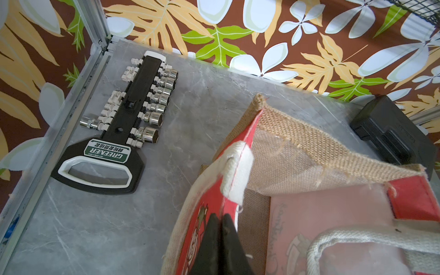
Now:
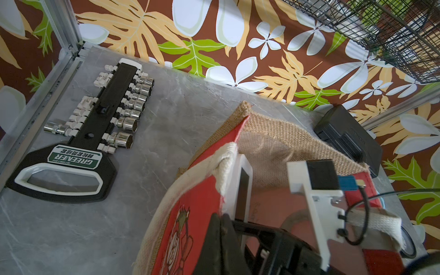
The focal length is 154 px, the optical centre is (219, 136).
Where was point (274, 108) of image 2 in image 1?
[303, 100]
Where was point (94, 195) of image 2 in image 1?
[125, 188]
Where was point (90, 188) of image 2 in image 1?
[121, 180]
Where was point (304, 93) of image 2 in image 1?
[340, 82]
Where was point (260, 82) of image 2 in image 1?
[289, 71]
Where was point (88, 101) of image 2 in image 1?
[117, 96]
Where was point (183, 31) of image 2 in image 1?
[207, 19]
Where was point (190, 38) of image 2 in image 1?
[215, 25]
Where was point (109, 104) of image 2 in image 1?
[136, 98]
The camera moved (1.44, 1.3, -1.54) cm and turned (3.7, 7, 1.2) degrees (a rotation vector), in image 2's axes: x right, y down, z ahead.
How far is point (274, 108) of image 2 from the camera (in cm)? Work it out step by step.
Same point in image 1: (303, 100)
Lens distortion: small
Without the rotation = (303, 100) rotated by (-3.7, -7, -1.2) degrees = (279, 111)
Disparity in x = 279 − 274 = 5 px, too small to triangulate
Depth by eye ≈ 56.0 cm
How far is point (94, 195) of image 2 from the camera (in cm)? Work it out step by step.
Same point in image 1: (125, 188)
Lens distortion: small
Without the rotation = (125, 188) rotated by (-3.7, -7, -1.2) degrees = (95, 207)
Disparity in y = 207 − 195 = 12 px
Pixels from centre = 207 − 136 = 71 px
Depth = (focal length × move down − pixels from centre × move ahead) / disparity = (154 × 1.3 − 71 × (-1.54)) / 12 = (200.2 − (-109.34)) / 12 = 309.54 / 12 = 25.8 cm
